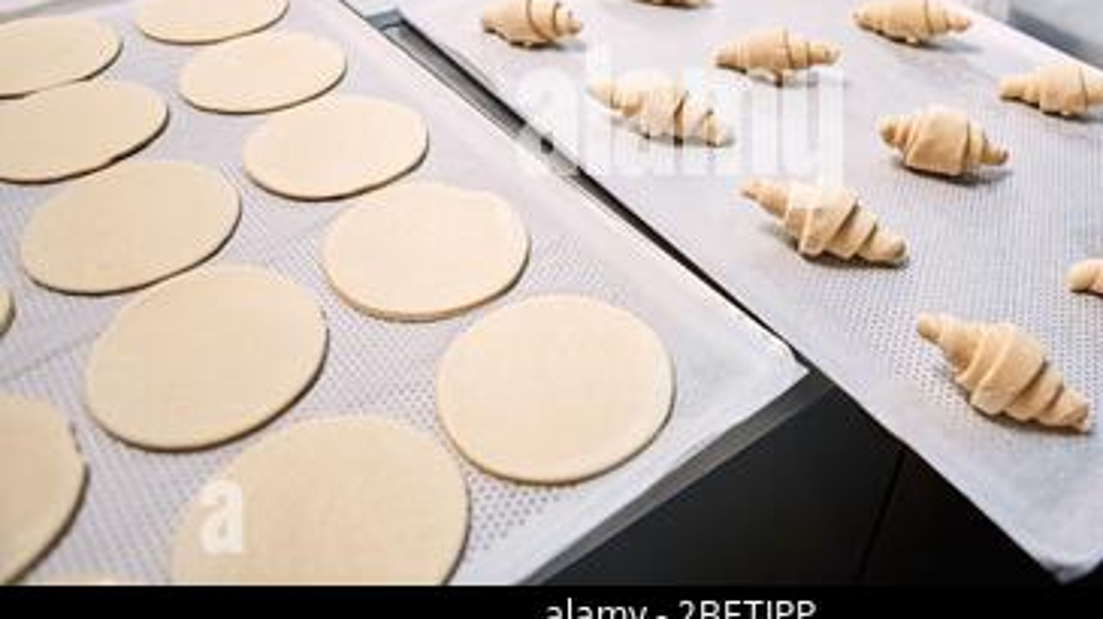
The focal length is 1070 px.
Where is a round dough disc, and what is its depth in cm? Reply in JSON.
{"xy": [327, 511], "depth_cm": 54.6}
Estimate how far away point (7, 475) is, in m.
0.538
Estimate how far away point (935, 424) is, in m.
0.585
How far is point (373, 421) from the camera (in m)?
0.576
